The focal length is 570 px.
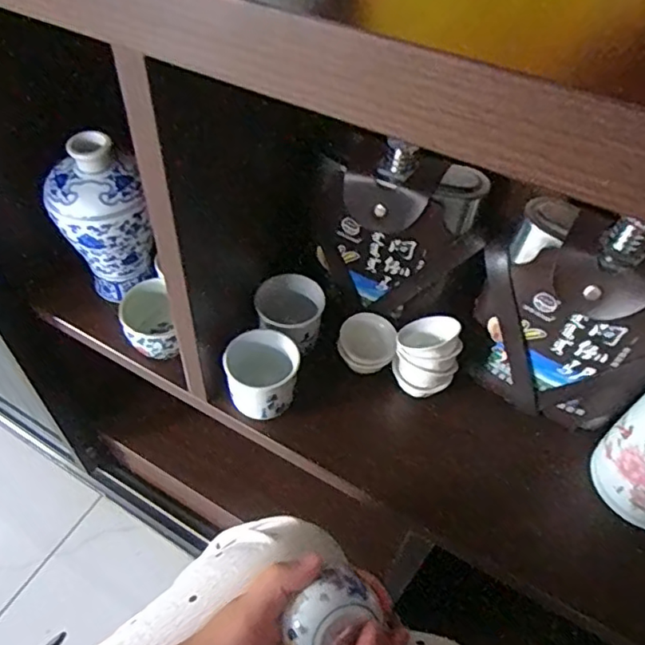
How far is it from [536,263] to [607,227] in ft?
0.168

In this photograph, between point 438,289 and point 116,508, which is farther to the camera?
point 116,508

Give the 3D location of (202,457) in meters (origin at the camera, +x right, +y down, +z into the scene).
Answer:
(-0.186, 0.209, 0.856)

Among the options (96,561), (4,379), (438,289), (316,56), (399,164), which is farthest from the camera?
(4,379)

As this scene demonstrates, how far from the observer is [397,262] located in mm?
534

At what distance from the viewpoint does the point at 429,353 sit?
52.1 cm

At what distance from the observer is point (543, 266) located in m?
0.461

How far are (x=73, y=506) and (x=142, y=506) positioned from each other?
0.380ft

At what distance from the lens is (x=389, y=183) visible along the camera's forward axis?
48.5cm

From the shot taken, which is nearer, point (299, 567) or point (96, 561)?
point (299, 567)

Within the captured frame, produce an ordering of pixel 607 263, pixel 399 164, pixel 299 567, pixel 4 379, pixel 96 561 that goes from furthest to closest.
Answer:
pixel 4 379 → pixel 96 561 → pixel 399 164 → pixel 607 263 → pixel 299 567

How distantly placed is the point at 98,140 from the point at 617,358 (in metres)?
0.478

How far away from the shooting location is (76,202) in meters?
0.523

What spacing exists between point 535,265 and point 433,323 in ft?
0.379

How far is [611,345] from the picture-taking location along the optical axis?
0.471 metres

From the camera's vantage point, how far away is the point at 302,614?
11.98 inches

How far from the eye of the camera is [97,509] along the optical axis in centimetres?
86.4

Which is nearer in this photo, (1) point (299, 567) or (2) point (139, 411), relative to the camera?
(1) point (299, 567)

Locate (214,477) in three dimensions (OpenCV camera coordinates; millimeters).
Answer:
(-168, 241, 857)

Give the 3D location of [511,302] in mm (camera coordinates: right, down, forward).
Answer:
(155, -15, 501)

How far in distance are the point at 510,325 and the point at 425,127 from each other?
30.3 cm

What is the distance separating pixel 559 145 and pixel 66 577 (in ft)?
2.869

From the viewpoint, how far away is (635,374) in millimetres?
484
